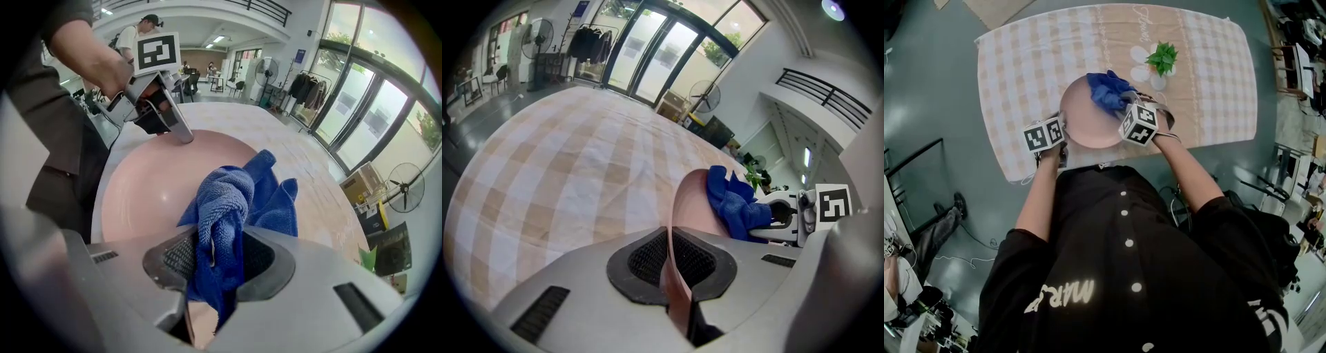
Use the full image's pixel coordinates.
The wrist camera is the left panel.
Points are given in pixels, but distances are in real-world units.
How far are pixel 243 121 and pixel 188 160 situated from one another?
24.9 centimetres

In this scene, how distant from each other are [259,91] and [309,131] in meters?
2.17

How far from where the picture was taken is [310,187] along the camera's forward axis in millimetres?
206

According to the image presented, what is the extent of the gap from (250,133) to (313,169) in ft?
0.71

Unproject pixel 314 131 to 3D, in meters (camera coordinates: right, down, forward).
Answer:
(2.642, -1.186, 2.222)

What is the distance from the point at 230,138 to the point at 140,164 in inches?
6.69

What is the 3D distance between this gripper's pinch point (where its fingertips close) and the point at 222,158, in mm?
119

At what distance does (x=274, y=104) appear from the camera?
2.73 metres

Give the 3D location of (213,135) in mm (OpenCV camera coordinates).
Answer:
(-15, -75, 197)

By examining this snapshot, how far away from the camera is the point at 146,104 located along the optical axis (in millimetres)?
137

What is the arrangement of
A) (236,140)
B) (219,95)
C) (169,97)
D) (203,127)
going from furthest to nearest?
(219,95), (203,127), (236,140), (169,97)

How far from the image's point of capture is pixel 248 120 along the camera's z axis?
34.1cm

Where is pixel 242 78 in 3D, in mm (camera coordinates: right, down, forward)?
(979, -4389, 3711)

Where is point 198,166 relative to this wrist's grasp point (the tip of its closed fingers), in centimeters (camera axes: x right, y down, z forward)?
(-3.2, -6.7, 8.2)

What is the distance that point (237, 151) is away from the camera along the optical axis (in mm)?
188

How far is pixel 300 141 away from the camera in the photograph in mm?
1934

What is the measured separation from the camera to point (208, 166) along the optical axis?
189 millimetres

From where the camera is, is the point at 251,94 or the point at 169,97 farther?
the point at 251,94

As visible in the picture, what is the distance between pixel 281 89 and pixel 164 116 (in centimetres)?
352.4

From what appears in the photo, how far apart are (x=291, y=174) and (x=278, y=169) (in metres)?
0.04

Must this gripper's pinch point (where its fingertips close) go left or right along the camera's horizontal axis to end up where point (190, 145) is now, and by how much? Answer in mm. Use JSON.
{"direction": "left", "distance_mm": 51}

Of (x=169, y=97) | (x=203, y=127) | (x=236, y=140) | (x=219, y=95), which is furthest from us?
(x=219, y=95)

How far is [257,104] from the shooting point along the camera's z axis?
3070 mm

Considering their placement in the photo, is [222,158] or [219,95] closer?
[222,158]

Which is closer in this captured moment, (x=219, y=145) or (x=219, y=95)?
(x=219, y=145)

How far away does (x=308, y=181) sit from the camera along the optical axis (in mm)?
217
